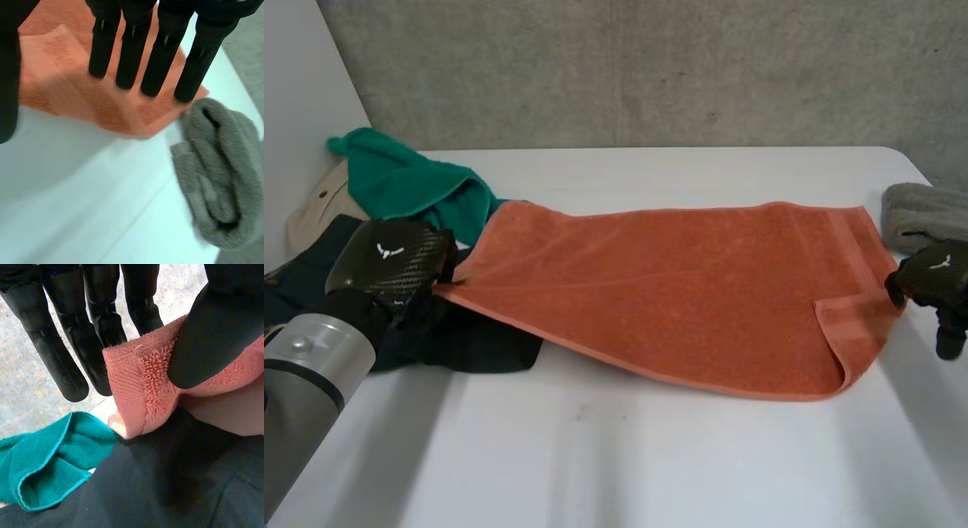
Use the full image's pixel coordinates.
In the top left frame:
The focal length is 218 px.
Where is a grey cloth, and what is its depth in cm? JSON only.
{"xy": [225, 171], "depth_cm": 27.1}
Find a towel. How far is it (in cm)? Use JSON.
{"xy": [66, 72], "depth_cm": 24.4}
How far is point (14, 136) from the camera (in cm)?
19.0
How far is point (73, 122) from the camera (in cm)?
22.8
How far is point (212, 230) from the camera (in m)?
0.262
